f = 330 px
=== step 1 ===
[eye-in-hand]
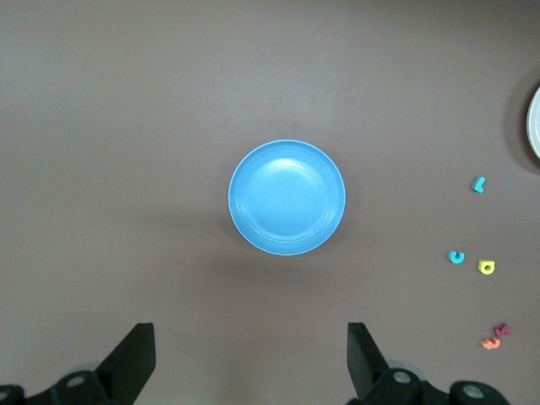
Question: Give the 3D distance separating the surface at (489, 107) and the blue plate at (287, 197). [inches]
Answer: Straight line: 15 inches.

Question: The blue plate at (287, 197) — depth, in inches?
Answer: Close to 22 inches.

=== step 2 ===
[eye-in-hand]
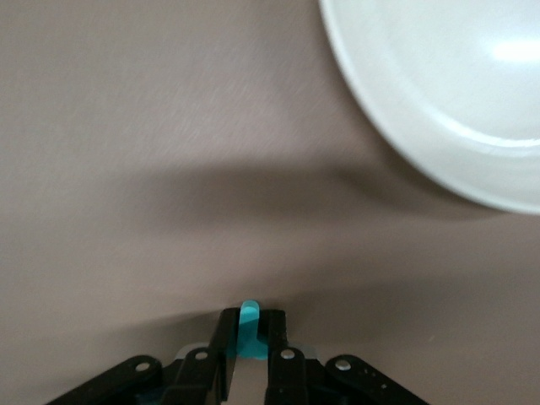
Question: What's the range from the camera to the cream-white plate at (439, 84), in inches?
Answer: I'd say 6 inches.

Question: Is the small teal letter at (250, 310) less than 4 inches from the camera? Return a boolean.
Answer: False

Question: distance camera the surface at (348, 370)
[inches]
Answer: I'd estimate 4 inches.

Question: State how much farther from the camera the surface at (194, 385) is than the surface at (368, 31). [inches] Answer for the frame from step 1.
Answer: 4 inches behind.

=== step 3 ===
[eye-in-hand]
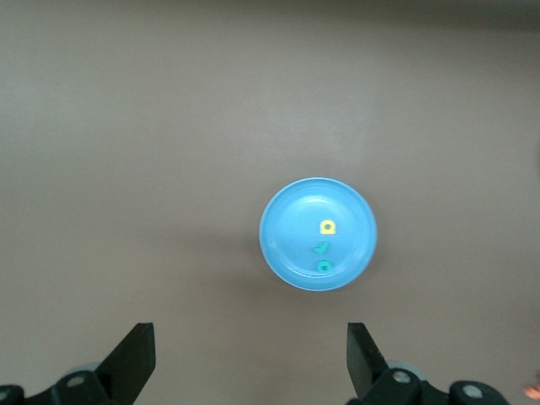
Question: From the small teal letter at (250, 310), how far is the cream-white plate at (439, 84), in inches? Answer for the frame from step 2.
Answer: Estimated: 5 inches.

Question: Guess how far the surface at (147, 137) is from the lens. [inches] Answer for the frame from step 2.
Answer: It's about 6 inches away.

